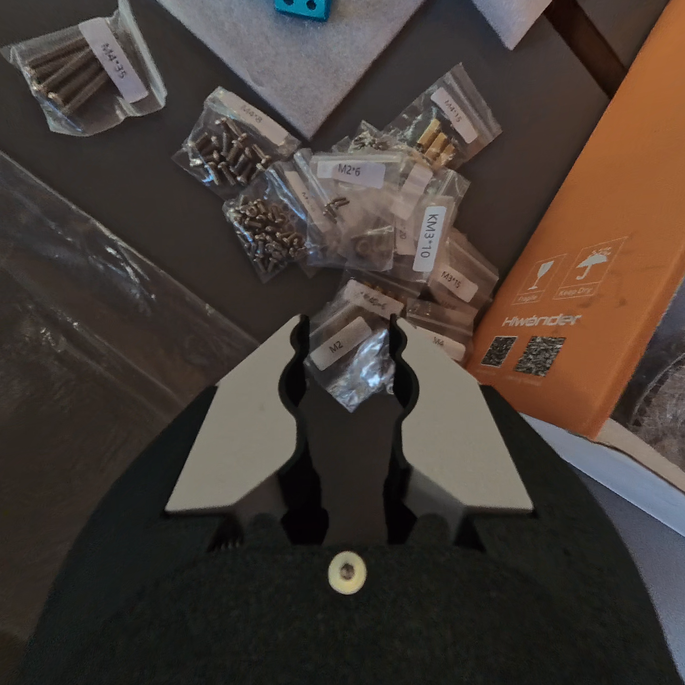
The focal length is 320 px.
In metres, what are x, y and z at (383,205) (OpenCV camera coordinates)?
(0.019, -0.063, 0.149)

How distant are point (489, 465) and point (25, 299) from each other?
19.0 centimetres

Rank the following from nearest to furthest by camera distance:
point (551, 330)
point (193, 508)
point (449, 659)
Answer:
point (449, 659) → point (193, 508) → point (551, 330)

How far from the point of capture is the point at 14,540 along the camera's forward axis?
0.146 m

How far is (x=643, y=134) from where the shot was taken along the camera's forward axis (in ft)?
0.451

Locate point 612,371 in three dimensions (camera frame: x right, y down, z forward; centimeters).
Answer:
(8.1, 0.9, 9.2)

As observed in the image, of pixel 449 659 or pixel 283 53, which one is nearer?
pixel 449 659

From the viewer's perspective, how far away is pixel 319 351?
0.149 m

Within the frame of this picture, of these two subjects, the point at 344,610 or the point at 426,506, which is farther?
the point at 426,506

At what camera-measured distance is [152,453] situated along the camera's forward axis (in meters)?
0.074

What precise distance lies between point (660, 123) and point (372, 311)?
14.2 cm

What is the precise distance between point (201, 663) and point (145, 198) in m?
0.166

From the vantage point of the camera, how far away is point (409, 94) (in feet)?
0.542

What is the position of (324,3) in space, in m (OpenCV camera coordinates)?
(-0.008, -0.154, 0.151)

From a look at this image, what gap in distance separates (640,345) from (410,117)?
146mm

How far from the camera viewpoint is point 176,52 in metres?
0.148

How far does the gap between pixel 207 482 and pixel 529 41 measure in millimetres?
253

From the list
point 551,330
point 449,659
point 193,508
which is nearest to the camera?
point 449,659

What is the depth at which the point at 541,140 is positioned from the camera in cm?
17.7

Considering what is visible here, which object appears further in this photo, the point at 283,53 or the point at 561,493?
the point at 283,53

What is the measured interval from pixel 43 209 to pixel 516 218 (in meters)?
0.227

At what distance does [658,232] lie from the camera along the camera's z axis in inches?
4.07

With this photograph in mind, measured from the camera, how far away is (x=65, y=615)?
0.049 meters
